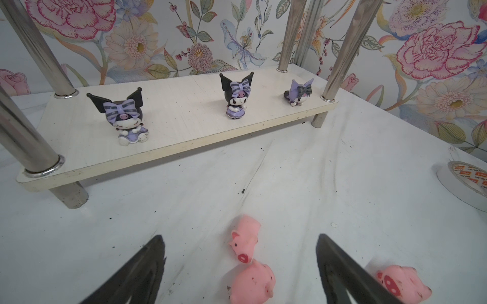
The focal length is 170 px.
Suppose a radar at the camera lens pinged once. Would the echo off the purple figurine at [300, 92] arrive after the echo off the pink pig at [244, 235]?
Yes
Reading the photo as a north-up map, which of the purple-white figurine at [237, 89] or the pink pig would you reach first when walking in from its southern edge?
The pink pig
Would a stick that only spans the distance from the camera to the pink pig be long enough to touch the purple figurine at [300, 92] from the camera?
No
